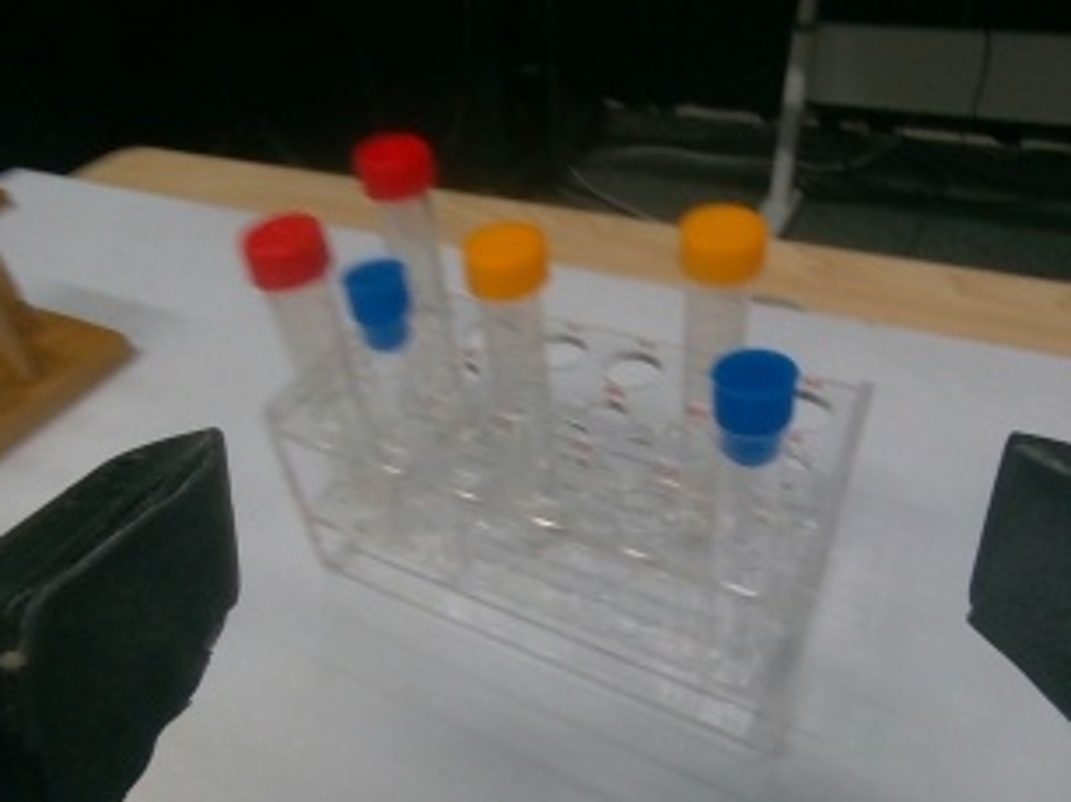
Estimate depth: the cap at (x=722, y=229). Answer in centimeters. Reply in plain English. The z-distance from the camera to the cap at (x=722, y=229) is 18 centimeters.
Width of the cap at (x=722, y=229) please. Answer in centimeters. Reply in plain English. The estimated width of the cap at (x=722, y=229) is 2 centimeters.
